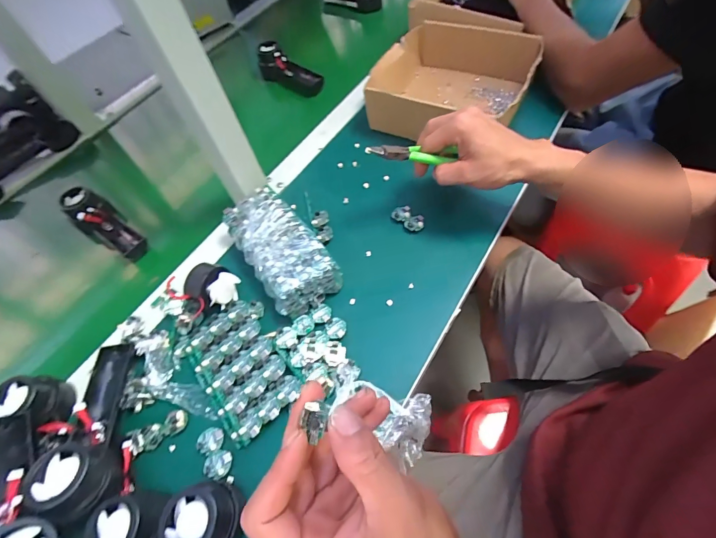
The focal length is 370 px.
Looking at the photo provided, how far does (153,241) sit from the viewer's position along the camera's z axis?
0.984 metres

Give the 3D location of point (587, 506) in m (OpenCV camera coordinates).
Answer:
(0.198, 0.204, 0.318)

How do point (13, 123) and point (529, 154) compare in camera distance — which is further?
point (13, 123)

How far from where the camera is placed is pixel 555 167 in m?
0.373

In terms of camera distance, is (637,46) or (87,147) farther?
(87,147)

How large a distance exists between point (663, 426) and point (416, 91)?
1.806ft

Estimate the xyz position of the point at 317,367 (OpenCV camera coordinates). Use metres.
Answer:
(-0.041, 0.101, 0.383)

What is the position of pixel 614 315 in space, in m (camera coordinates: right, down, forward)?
(0.363, 0.066, 0.519)

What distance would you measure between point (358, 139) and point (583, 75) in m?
0.323

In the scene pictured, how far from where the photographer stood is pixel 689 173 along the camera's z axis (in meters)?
0.371

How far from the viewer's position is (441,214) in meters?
0.472

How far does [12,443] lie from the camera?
1.136 ft

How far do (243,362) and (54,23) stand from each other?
2.199 feet

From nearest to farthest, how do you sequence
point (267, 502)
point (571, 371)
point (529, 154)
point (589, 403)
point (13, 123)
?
point (267, 502) → point (529, 154) → point (589, 403) → point (571, 371) → point (13, 123)

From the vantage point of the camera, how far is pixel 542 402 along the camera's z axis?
501 millimetres

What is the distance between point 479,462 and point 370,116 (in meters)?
0.517

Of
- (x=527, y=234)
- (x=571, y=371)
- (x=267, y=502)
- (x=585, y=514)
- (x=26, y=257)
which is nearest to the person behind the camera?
(x=267, y=502)

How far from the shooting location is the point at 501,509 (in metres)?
0.428

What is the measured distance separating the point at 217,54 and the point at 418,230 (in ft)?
2.334

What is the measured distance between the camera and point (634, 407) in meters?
0.298

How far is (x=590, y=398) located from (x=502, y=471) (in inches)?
5.57

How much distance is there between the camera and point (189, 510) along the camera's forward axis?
1.013 feet
